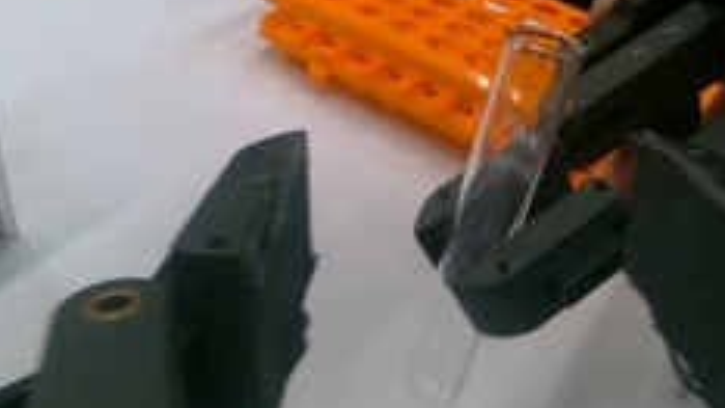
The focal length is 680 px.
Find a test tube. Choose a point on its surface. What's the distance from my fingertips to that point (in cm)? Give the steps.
Where the fingertips would meet: pixel (460, 186), depth ≈ 11.2 cm
Test tube: pixel (539, 51), depth ≈ 12.8 cm
Ahead = object depth − fingertip depth = 12.8 − 11.2 = 1.6 cm
Right of the fingertips ≈ 1.7 cm
Down from the fingertips ≈ -2.5 cm
Total distance = √(ahead² + right² + down²) = √(1.6² + 1.7² + (-2.5)²) = 3.4 cm
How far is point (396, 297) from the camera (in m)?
0.27
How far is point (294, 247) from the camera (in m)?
0.09
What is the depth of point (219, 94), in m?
0.35
